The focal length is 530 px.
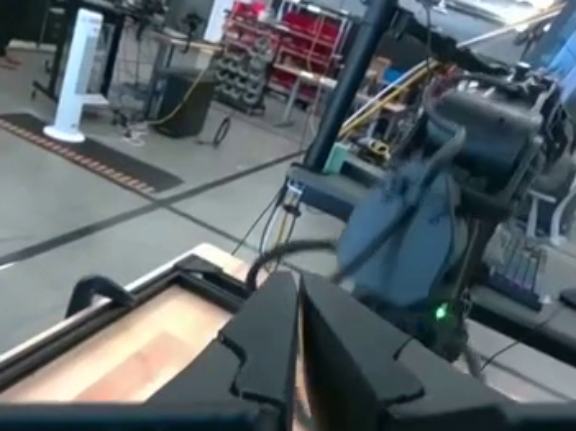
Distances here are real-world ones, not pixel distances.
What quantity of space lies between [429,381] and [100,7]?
12.842 feet

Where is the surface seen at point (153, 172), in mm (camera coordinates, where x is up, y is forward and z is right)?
(290, 3556, -921)

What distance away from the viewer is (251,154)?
476.8 cm

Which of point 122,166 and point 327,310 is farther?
point 122,166

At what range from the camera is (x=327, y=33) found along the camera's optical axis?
16.824ft

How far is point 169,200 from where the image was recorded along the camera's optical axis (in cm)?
325.6

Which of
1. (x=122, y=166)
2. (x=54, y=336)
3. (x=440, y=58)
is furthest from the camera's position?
(x=122, y=166)

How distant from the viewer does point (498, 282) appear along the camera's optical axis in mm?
1103

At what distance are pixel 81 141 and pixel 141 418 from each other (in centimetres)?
388.9

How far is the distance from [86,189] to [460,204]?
9.722 feet

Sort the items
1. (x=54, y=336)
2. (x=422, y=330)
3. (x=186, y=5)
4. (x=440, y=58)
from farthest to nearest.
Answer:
1. (x=186, y=5)
2. (x=440, y=58)
3. (x=54, y=336)
4. (x=422, y=330)

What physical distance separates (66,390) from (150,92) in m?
3.89

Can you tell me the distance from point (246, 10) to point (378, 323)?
17.446 feet

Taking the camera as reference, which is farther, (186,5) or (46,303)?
(186,5)

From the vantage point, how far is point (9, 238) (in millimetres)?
2279

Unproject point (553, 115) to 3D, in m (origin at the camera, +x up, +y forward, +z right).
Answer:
(0.093, 0.505, 0.244)

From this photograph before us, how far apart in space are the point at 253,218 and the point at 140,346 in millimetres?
2754

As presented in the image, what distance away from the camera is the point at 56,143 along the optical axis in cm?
347.0

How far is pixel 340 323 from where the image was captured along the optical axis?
0.08 metres

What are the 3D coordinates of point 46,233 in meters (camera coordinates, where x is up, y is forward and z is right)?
(-0.086, 2.431, -1.142)

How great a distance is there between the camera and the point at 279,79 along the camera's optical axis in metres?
5.43

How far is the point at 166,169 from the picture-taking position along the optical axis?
3.68 m

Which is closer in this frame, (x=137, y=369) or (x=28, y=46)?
(x=137, y=369)
